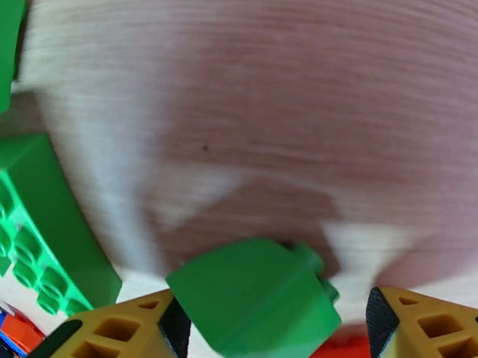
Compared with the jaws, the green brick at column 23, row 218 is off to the left.
